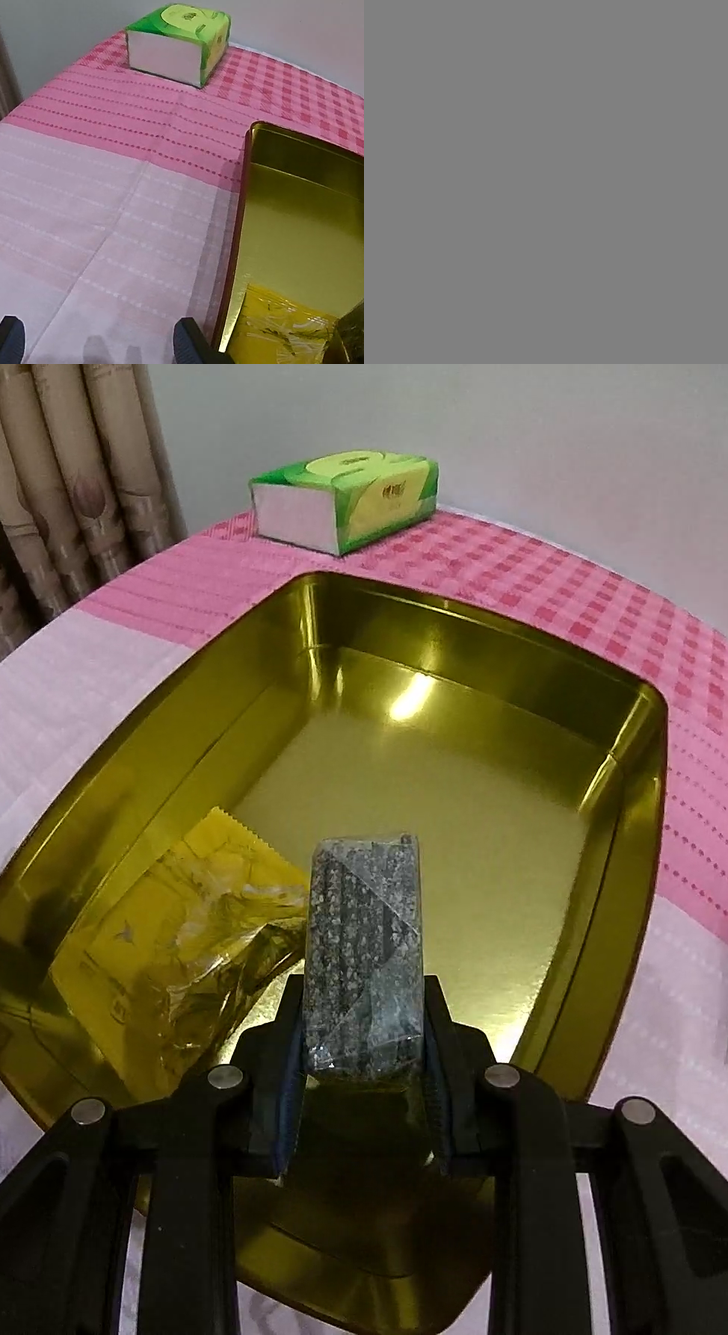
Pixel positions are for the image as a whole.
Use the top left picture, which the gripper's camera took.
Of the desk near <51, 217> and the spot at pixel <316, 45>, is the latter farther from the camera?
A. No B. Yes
B.

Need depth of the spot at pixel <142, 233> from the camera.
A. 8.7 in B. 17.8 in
A.

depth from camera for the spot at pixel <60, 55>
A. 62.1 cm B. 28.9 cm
A.

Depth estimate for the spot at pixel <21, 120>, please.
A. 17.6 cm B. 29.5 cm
B.

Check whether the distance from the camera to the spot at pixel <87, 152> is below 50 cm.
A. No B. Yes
B.

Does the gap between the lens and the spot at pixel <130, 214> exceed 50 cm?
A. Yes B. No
B.

